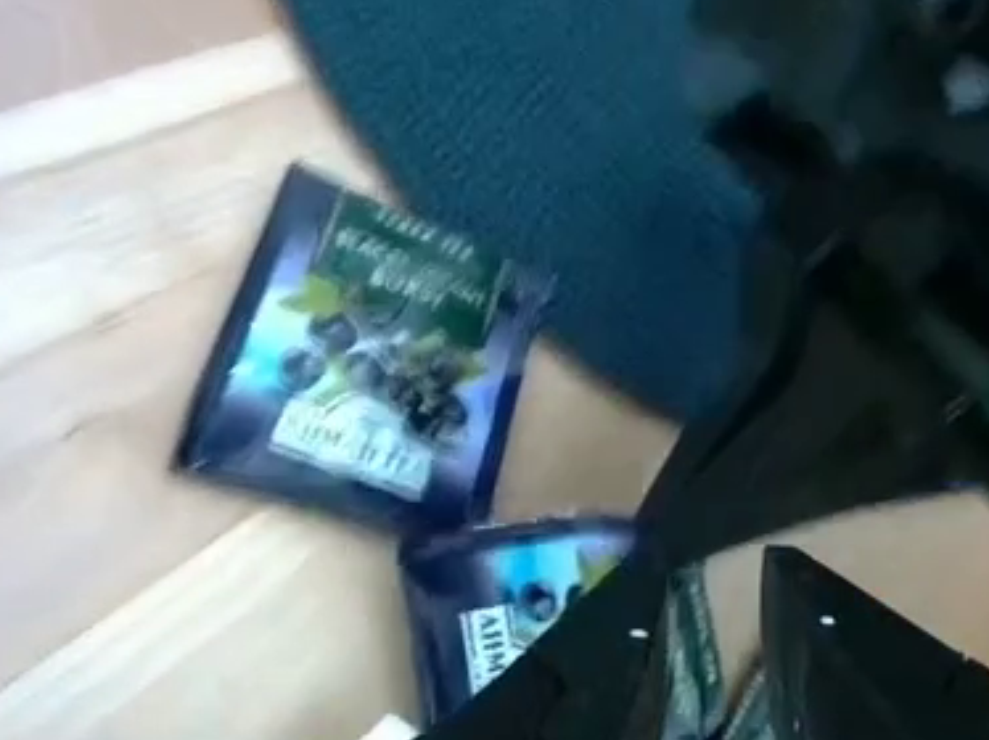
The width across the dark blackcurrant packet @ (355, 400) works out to sixty-four millimetres.
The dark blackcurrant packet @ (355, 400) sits one hundred eighty-three millimetres from the camera.
